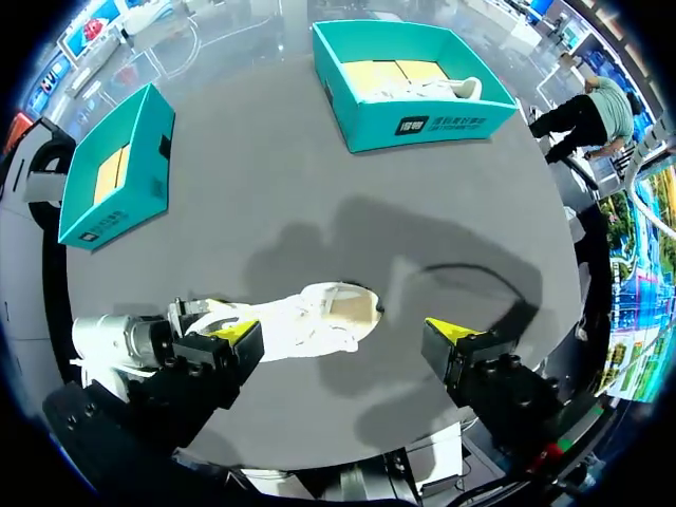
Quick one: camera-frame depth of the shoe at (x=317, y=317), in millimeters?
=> Approximately 279 millimeters.
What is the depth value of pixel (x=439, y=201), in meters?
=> Approximately 0.395 meters.
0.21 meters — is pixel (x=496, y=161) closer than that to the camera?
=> No.
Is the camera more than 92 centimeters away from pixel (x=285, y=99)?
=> No.
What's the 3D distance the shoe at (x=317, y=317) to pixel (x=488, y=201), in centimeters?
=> Approximately 41.3 centimeters.
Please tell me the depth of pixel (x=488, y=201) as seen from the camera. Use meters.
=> Approximately 0.404 meters.
